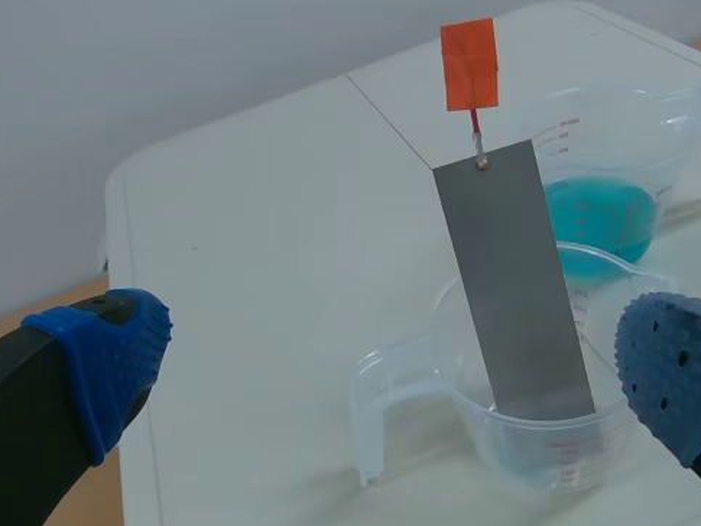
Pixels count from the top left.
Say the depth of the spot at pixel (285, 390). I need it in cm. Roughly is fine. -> 33 cm.
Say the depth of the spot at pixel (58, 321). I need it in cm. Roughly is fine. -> 9 cm.
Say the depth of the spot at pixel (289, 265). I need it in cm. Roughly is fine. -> 41 cm.
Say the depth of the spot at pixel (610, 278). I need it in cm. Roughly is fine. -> 34 cm.
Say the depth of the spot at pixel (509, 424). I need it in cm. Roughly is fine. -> 26 cm.
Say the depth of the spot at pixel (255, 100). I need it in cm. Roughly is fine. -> 76 cm.
